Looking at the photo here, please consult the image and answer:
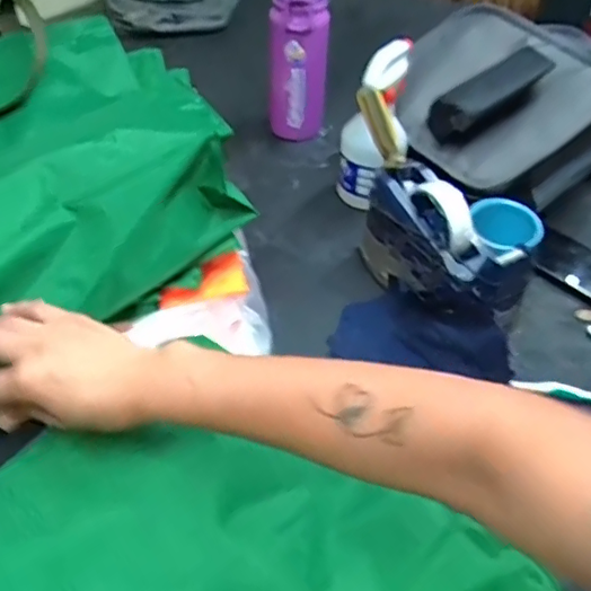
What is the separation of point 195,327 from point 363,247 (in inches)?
8.86

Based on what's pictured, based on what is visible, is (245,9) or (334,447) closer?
(334,447)

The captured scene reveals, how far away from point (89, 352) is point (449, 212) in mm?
366

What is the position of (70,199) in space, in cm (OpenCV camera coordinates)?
(-19.7, -8.4, 55.0)

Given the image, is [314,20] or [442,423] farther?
[314,20]

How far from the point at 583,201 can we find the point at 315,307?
427 millimetres

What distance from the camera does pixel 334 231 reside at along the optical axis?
0.75 meters

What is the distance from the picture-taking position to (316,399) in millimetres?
355

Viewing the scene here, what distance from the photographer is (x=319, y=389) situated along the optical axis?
0.36 meters

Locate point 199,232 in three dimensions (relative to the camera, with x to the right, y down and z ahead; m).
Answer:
(-0.090, -0.058, 0.587)

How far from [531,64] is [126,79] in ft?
1.56

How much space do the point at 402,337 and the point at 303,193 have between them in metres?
0.28

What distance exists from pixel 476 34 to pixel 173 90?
16.50 inches

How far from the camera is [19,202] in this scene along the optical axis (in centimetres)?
54.8

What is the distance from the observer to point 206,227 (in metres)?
0.59

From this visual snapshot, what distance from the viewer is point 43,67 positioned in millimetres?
698

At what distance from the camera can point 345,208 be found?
787mm

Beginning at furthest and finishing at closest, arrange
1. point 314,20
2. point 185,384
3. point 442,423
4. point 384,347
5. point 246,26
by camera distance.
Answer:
point 246,26 > point 314,20 > point 384,347 > point 185,384 > point 442,423

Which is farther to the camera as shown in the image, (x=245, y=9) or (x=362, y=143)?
(x=245, y=9)

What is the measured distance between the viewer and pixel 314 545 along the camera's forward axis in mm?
449

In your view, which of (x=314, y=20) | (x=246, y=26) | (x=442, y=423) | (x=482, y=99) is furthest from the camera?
(x=246, y=26)

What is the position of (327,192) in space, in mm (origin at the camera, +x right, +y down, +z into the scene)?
(42, -135, 821)

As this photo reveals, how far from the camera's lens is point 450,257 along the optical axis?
59.9 cm
